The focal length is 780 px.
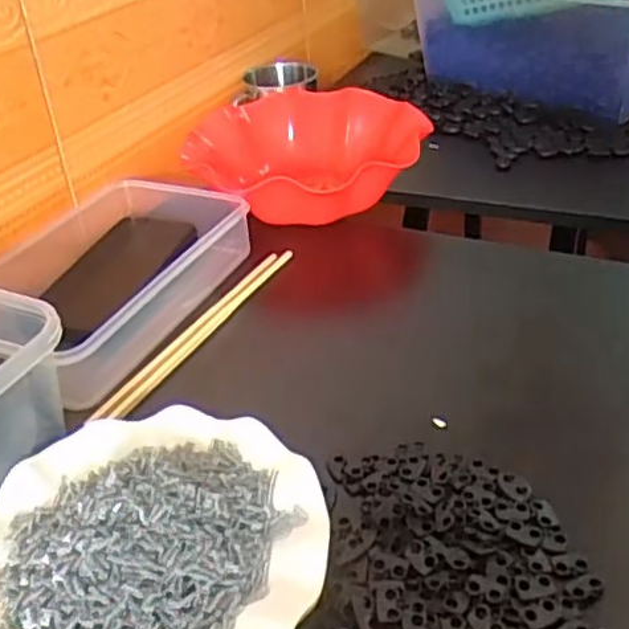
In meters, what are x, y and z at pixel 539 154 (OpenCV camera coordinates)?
(0.234, -0.167, 0.799)

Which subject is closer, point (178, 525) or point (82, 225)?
point (178, 525)

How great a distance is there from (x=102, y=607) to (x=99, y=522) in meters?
0.040

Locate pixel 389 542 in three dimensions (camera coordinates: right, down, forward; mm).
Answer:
(39, 116, 409)

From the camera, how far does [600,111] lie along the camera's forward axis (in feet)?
2.701

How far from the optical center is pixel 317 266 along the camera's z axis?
661 millimetres

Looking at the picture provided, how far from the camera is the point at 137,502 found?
1.309 feet

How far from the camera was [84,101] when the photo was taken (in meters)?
0.664

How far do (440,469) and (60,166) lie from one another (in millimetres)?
413

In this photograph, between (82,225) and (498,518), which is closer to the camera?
(498,518)

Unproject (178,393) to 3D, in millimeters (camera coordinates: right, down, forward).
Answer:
(-97, 56, 559)

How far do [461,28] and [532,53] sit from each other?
0.107 metres

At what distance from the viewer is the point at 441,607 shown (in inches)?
14.84

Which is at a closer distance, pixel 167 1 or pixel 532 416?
pixel 532 416

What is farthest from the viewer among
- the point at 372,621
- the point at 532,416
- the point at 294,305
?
the point at 294,305

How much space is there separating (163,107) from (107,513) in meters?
0.481

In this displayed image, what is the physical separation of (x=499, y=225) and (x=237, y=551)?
17.27 inches

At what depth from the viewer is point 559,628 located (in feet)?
1.194

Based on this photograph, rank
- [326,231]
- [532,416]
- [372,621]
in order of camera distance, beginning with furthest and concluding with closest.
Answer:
[326,231]
[532,416]
[372,621]

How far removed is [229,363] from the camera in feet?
1.852

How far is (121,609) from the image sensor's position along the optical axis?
368 millimetres

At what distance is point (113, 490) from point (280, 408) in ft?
0.524

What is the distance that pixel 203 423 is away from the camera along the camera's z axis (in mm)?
466
